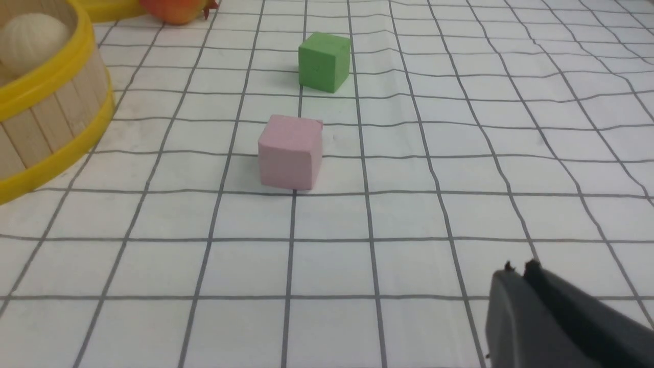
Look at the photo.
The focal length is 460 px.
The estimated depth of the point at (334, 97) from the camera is 39.3 centimeters.
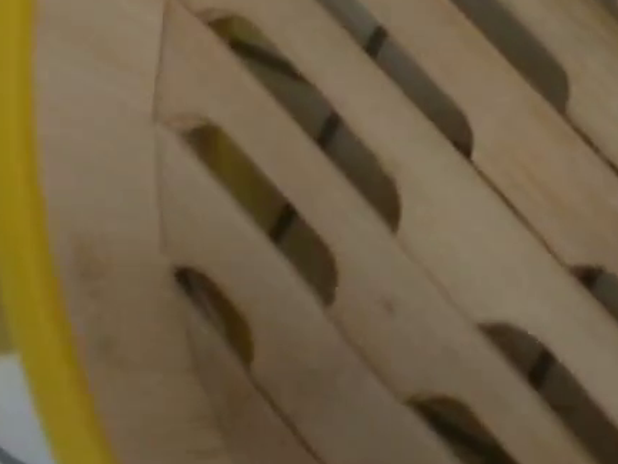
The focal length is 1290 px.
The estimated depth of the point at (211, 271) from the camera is 18.6 centimeters.
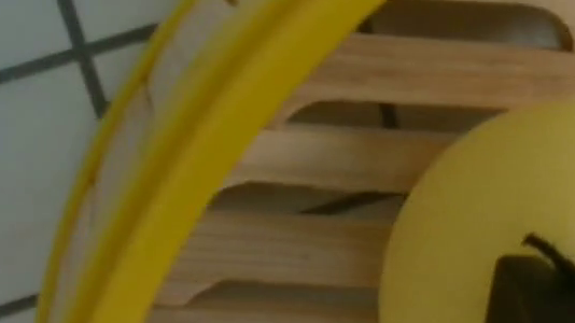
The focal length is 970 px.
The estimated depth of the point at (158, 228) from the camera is 10.6 centimeters.
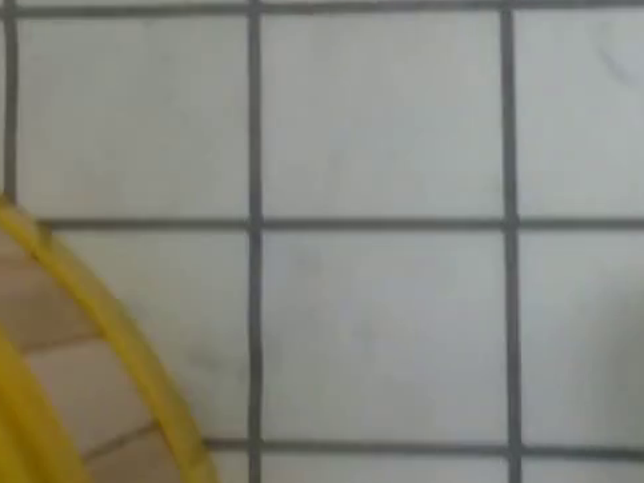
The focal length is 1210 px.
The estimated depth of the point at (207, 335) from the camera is 23.0 centimeters.
